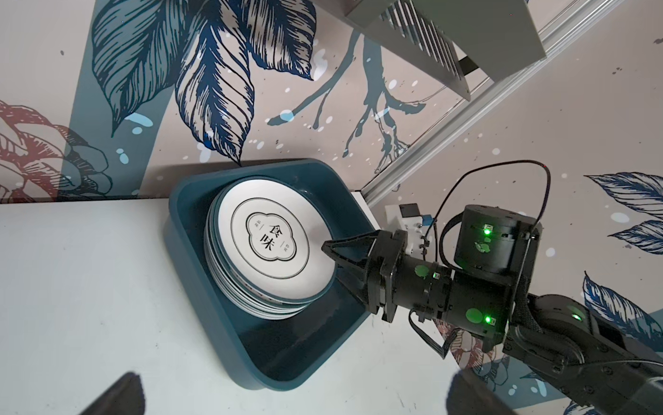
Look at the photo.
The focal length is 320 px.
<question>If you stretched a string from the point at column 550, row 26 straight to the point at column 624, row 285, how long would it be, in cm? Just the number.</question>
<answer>41.7</answer>
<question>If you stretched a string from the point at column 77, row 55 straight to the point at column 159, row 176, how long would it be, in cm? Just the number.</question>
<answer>18.0</answer>
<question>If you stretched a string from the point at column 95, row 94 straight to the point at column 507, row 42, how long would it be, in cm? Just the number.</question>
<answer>33.4</answer>
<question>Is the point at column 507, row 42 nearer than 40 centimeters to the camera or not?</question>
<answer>yes</answer>
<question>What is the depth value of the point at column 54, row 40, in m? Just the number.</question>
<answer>0.221</answer>
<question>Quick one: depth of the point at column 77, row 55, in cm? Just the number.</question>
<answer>23.7</answer>
